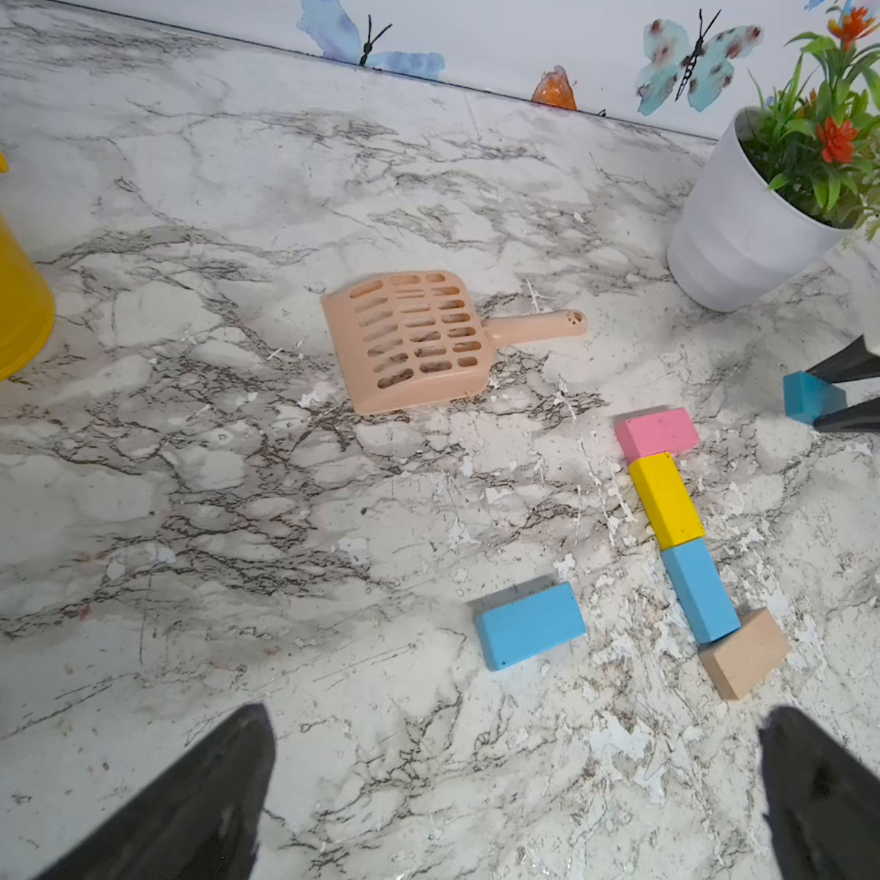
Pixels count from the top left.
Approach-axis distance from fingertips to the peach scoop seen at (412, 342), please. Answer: about 24.5 centimeters
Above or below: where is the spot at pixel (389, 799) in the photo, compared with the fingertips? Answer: below
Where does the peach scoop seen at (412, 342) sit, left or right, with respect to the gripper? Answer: left
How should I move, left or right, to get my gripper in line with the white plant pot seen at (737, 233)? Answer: right
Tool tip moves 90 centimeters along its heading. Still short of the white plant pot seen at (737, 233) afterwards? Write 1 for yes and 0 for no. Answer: 0
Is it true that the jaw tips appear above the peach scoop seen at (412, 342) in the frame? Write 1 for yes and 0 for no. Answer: 0
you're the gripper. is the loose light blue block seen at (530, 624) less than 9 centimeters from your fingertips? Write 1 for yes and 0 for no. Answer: 0
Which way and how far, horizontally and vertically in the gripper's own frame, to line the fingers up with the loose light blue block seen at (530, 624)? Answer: 0.9 centimeters right and 12.2 centimeters down
